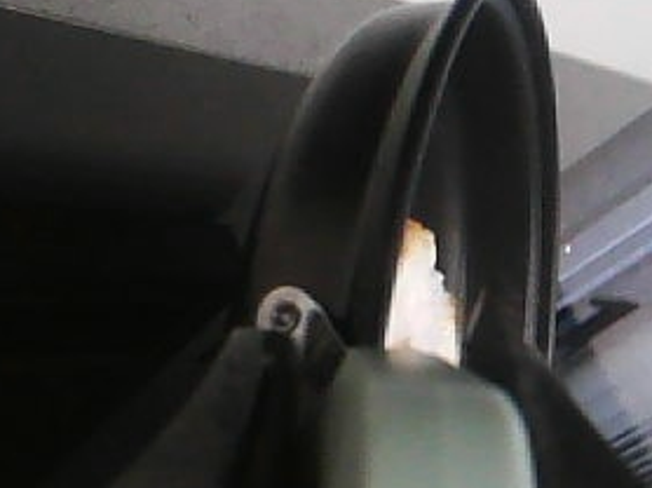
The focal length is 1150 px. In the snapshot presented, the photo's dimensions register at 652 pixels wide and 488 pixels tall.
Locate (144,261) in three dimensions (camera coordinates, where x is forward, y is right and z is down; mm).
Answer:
(480, -75, 7)

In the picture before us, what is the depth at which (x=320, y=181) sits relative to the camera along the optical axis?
0.166 metres

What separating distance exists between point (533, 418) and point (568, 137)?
2.595ft

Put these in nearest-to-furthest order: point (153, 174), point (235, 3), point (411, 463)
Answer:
point (411, 463)
point (153, 174)
point (235, 3)

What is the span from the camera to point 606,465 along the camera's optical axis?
0.323 ft

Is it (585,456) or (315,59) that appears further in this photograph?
(315,59)

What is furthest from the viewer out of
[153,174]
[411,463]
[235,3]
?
[235,3]

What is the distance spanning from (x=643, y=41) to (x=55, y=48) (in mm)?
616

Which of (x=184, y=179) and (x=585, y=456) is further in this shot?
(x=184, y=179)

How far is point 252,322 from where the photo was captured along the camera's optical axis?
0.526ft

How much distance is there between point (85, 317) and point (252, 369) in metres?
0.334

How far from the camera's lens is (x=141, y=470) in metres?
0.094

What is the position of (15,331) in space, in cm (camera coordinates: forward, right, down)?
(41.4, -10.8, 3.0)

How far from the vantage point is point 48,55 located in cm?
51.7

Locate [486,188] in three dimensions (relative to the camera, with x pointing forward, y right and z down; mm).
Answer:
(275, 39, -13)

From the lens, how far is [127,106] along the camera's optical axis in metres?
0.536

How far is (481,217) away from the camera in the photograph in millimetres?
277

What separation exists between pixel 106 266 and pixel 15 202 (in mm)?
43

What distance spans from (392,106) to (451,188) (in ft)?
0.353

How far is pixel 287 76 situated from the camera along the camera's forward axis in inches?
25.22

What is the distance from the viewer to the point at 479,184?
275 millimetres

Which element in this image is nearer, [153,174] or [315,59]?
[153,174]

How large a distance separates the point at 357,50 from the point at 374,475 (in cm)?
10.6
